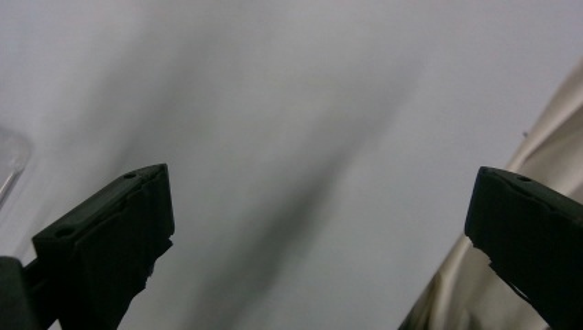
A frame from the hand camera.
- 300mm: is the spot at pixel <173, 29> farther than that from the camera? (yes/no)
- no
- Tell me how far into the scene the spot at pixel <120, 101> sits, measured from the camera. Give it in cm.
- about 14.3cm
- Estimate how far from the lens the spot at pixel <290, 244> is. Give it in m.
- about 0.160m
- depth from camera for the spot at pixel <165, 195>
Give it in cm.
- about 8.8cm
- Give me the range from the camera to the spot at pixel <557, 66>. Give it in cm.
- about 16.3cm
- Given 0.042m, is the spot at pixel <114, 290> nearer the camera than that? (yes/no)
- no
